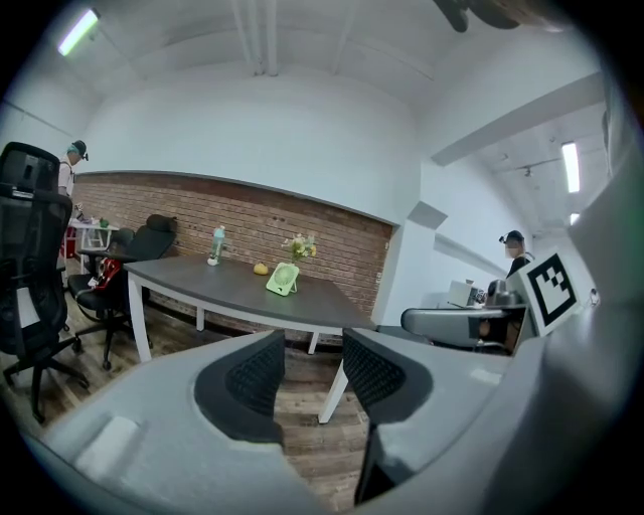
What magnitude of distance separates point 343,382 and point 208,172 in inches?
70.60

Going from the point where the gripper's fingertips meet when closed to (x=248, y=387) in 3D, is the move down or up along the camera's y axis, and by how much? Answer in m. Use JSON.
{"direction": "down", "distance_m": 0.019}

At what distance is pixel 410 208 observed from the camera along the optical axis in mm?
1269

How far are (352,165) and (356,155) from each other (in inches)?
4.83

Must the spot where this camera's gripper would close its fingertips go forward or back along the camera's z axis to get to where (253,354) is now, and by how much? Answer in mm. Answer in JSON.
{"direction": "back", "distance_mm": 41}

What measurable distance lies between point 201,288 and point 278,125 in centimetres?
144.5

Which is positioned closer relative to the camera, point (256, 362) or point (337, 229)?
point (256, 362)

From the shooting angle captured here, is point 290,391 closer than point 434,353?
No

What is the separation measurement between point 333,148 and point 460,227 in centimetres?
175.1

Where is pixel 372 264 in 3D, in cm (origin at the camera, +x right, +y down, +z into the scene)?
(52.2, 8.6, 148.1)

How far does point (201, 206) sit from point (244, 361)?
63.76 inches

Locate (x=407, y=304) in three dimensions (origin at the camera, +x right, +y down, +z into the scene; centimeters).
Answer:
(85.4, 48.6, 135.4)

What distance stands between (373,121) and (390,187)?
782mm

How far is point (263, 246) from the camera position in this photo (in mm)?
1294

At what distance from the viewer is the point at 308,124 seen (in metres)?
1.147

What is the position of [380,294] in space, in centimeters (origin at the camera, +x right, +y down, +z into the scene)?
(60.9, 39.5, 146.0)

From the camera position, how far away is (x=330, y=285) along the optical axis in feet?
4.034

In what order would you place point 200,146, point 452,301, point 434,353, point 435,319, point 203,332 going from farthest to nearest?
point 452,301 > point 203,332 > point 200,146 > point 435,319 > point 434,353

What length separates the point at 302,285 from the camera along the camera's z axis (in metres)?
1.024

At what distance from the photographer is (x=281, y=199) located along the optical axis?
129.4 cm

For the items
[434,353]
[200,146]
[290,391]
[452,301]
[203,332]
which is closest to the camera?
[434,353]

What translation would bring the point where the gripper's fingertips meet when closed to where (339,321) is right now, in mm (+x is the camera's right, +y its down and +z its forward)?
(69, 218, 482)

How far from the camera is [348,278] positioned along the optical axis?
4.740 feet

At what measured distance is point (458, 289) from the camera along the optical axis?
136.8cm

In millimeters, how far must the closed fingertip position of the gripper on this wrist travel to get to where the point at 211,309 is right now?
611

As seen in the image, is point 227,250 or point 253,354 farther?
point 227,250

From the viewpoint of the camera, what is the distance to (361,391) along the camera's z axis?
0.082m
